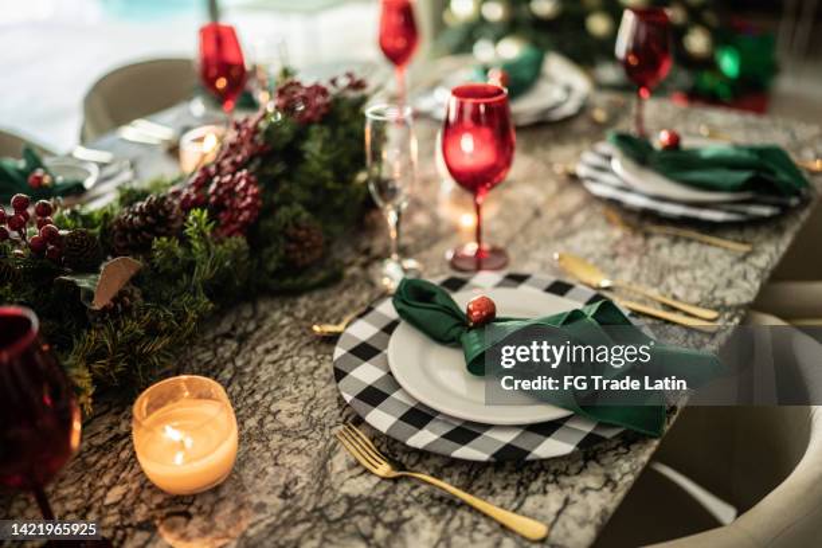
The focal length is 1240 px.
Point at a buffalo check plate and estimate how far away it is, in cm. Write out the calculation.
Pixel: (433, 423)
Edges: (333, 361), (621, 429)
Size in pixels = √((621 - 333)² + (429 - 361)²) = 296 px
Physical size ≈ 28.0 cm
Depth = focal length · physical size / size in pixels = 1240 · 28.0 / 296 = 117.3 cm
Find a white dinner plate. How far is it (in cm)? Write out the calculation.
Pixel: (451, 371)
Edges: (400, 386), (578, 306)
Size in pixels = √((578 - 400)² + (386 - 306)²) = 195 px
Physical size ≈ 19.2 cm
Depth = focal length · physical size / size in pixels = 1240 · 19.2 / 195 = 122.1 cm
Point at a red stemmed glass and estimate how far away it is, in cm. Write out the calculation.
Pixel: (478, 159)
Edges: (478, 83), (478, 269)
Size in pixels = 269 - 83 = 186 px
Physical size ≈ 21.1 cm
Depth = focal length · physical size / size in pixels = 1240 · 21.1 / 186 = 140.7 cm
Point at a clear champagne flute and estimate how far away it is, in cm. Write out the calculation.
Pixel: (391, 177)
Edges: (387, 105), (395, 288)
Size in pixels = √((395 - 387)² + (288 - 105)²) = 183 px
Physical size ≈ 20.8 cm
Depth = focal length · physical size / size in pixels = 1240 · 20.8 / 183 = 140.9 cm
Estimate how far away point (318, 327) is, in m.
1.352
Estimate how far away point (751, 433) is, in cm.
142.9
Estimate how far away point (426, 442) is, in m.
1.144
